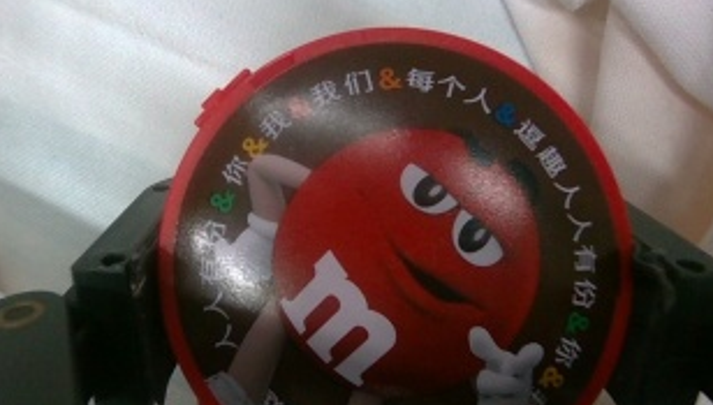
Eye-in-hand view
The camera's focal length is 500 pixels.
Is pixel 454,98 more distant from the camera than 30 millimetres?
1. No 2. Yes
2
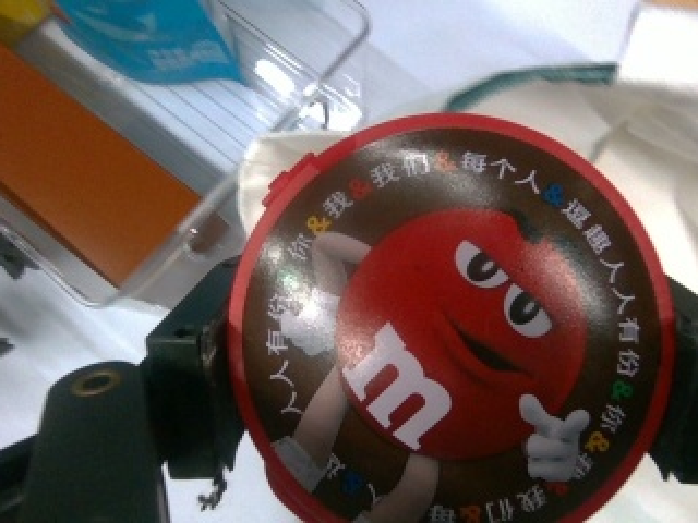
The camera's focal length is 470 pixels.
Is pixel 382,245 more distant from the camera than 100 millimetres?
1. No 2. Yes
1
